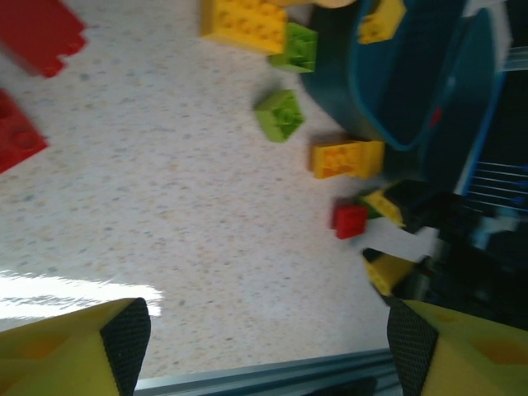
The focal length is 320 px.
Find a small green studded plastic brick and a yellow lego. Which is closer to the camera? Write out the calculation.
Small green studded plastic brick: at (279, 115), depth ≈ 25.9 cm
Yellow lego: at (252, 25), depth ≈ 22.5 cm
Comparison: 22.5 < 25.9
Answer: yellow lego
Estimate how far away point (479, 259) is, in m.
0.272
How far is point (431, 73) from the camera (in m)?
0.348
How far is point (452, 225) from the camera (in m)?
0.280
